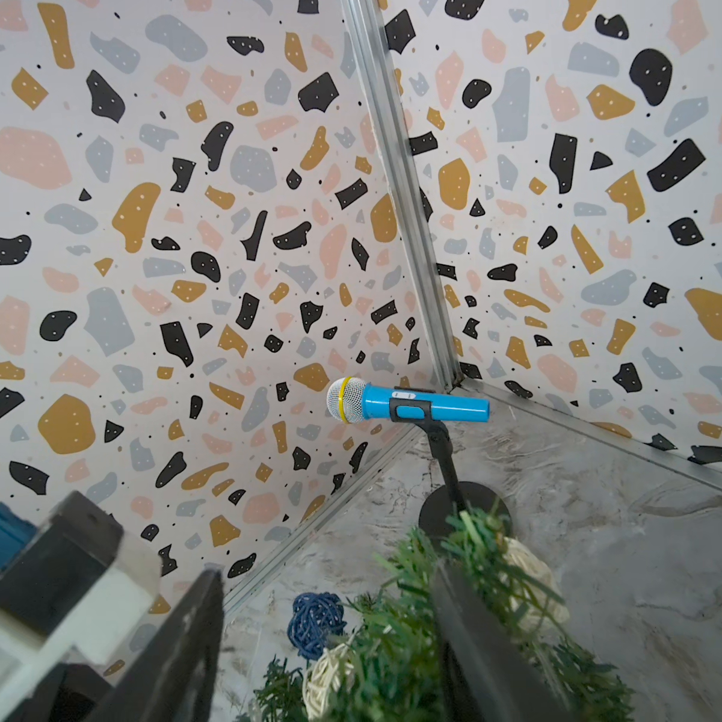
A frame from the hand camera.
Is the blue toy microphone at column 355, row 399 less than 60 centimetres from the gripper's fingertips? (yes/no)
Yes
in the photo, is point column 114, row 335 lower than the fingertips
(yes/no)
No
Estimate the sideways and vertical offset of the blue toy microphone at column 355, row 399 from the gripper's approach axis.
Right 2.7 centimetres, then down 15.1 centimetres
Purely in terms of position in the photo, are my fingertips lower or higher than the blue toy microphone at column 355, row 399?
Lower
